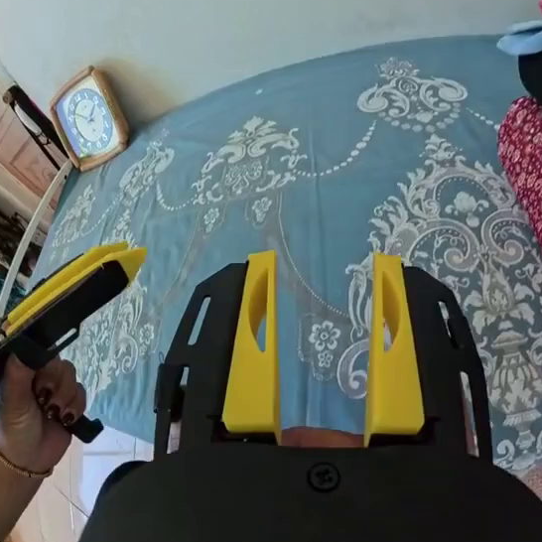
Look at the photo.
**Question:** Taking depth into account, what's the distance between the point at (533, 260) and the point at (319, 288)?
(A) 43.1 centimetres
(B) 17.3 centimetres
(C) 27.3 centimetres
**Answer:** (C) 27.3 centimetres

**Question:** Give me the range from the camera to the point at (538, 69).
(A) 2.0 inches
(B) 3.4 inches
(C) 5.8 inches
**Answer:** (C) 5.8 inches

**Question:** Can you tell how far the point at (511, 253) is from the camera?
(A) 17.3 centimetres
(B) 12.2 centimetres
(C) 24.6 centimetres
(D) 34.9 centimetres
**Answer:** (C) 24.6 centimetres

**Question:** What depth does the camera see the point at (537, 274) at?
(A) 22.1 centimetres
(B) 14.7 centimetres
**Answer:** (A) 22.1 centimetres

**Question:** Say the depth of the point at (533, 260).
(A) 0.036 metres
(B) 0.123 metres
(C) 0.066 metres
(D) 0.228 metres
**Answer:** (D) 0.228 metres

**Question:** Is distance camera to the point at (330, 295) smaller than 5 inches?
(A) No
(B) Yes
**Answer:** (A) No

